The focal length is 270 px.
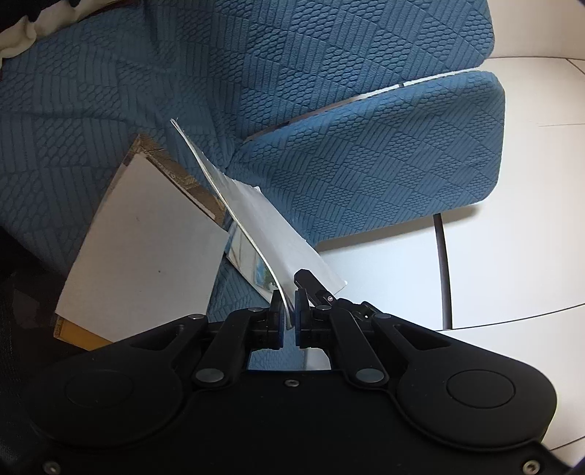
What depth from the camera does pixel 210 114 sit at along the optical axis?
45.1 cm

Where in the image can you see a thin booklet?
(256, 223)

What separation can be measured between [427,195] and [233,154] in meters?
0.452

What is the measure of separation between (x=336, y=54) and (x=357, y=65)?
4.0 cm

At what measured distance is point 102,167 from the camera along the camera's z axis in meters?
0.260

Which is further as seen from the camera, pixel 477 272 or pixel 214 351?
pixel 477 272

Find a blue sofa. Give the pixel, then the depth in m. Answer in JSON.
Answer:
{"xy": [366, 164], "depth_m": 0.532}

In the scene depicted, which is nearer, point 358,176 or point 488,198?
point 358,176

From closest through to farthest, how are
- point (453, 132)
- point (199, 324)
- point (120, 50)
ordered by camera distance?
1. point (199, 324)
2. point (120, 50)
3. point (453, 132)

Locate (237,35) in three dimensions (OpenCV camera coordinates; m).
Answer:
(-0.086, -0.323, 0.363)

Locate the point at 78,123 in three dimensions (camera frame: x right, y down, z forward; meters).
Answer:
(-0.242, -0.123, 0.226)

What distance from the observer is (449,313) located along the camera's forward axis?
596 millimetres

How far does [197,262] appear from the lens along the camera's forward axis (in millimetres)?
336

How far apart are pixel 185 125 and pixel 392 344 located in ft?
1.382

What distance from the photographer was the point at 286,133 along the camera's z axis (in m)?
0.479

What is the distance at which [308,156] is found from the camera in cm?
52.4

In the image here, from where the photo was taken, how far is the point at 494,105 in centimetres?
36.7

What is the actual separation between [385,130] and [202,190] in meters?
0.338

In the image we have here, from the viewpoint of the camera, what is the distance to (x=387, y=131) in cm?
45.8
